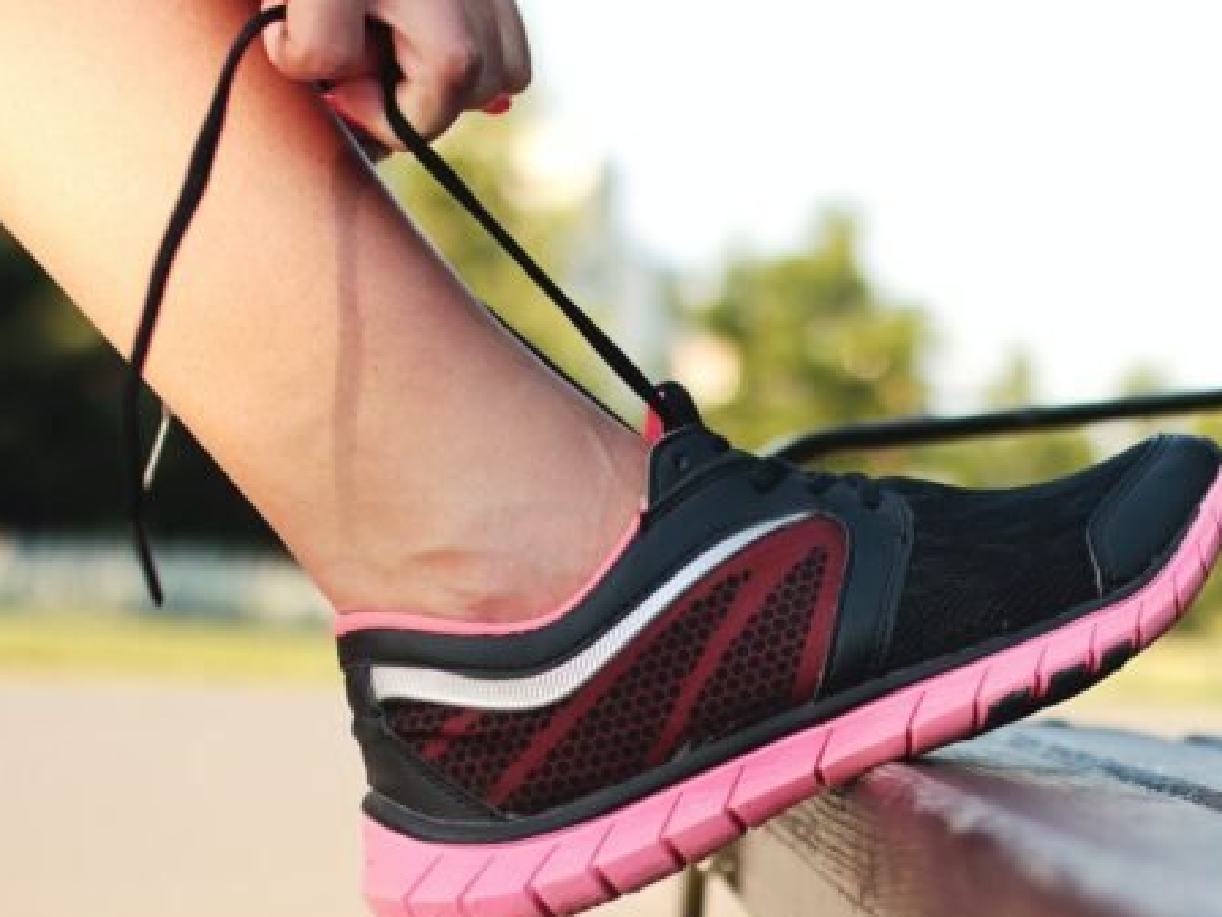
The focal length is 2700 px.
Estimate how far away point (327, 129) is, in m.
0.702
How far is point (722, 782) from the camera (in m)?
0.699
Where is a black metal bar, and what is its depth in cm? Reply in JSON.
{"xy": [1209, 401], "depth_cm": 114.3}
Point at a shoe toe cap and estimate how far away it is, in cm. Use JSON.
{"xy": [1152, 507], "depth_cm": 74.4}
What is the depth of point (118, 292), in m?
0.690
